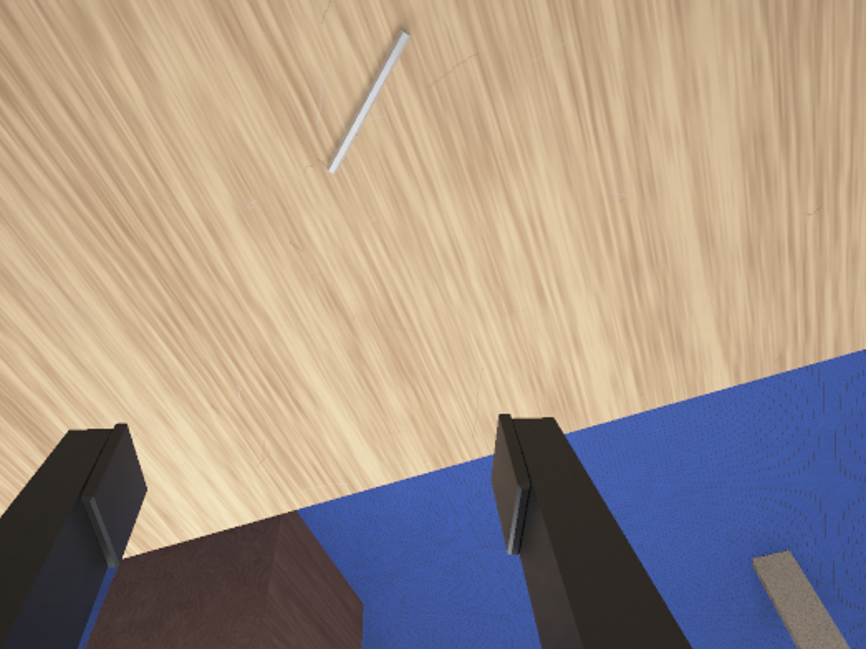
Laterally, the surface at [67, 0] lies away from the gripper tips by four inches left.
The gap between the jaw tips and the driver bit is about eight inches.
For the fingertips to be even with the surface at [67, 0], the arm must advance eight inches.
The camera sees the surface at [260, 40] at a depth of eleven inches.
